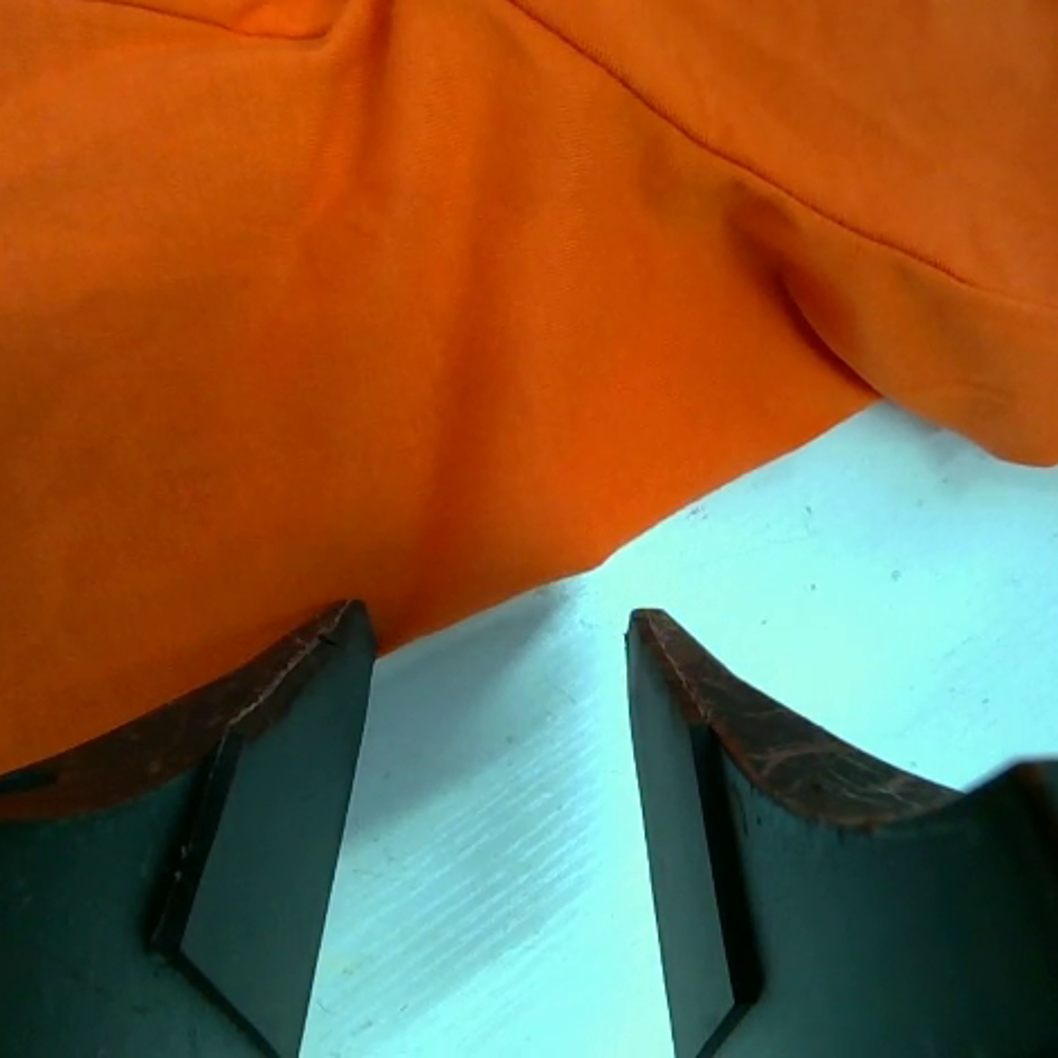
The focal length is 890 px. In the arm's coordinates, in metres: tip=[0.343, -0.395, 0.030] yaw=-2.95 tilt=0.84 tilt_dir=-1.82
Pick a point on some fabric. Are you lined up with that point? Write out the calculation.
Fabric: at (254, 299)
Spot straight below the gripper: (478, 617)
Error right in the image ≈ -0.035 m
Error up in the image ≈ 0.054 m
Image right, in the arm's axes = (cos(yaw), sin(yaw)) = (cos(-2.95), sin(-2.95)) = (-0.982, -0.190)
Image up, in the arm's axes = (-sin(yaw), cos(yaw)) = (0.190, -0.982)
Move = error right × image right + error up × image up = -0.035 × (-0.982, -0.190) + 0.054 × (0.190, -0.982) = (0.045, -0.046) m
New position = tip + move = (0.343, -0.395) + (0.045, -0.046) = (0.388, -0.441) m
Length of the move = √(0.045² + (-0.046)²) = 0.064 m
Lined up (within 0.02 m)? 0.064 ≥ 0.02, so no
